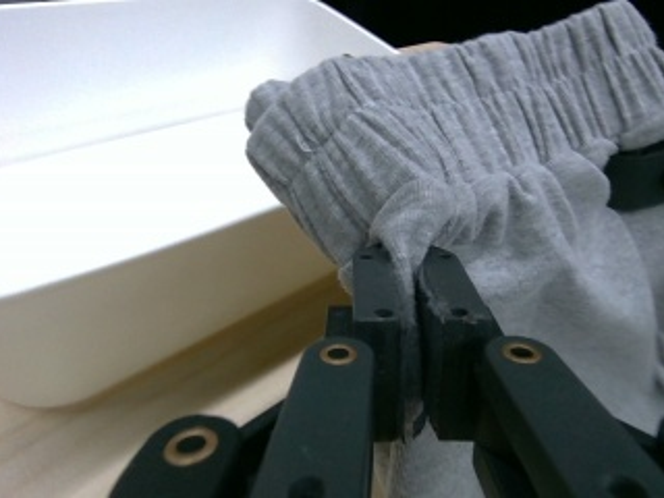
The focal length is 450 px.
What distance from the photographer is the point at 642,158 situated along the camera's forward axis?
150 millimetres

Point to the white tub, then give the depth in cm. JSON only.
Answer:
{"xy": [81, 335], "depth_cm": 17.0}

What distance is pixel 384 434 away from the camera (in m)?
0.080

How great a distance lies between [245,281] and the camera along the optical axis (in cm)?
21.6

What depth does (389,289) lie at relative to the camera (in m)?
0.088

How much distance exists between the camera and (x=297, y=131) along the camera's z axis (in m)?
0.137

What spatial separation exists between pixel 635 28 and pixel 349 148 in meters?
0.122

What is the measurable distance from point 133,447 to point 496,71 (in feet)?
0.708

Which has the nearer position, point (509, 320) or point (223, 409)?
point (509, 320)

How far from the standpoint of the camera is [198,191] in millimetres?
319

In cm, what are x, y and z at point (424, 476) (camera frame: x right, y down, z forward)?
(2.3, 5.7, 11.0)

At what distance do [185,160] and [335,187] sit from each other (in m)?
0.238

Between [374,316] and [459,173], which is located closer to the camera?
[374,316]

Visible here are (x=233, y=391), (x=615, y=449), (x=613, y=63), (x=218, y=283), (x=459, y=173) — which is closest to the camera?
(x=615, y=449)

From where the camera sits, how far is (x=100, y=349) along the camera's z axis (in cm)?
18.4

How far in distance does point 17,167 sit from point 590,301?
1.120ft

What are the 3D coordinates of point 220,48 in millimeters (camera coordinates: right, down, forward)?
(-86, -157, 360)

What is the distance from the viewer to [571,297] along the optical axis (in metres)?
0.147
